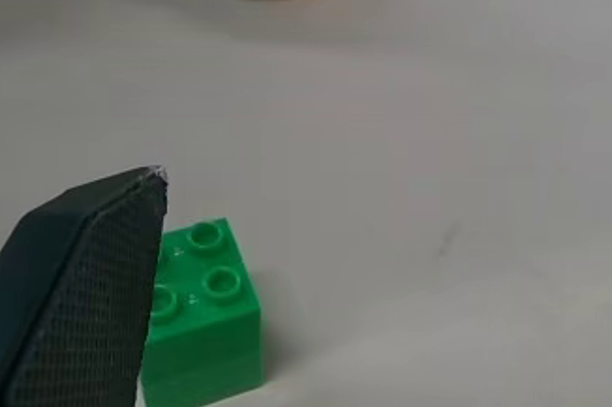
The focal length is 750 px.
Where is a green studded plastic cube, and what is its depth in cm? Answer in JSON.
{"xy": [201, 362], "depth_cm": 17.8}
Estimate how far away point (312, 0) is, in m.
0.34
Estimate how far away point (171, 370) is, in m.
0.18
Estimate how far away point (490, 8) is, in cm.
35.1
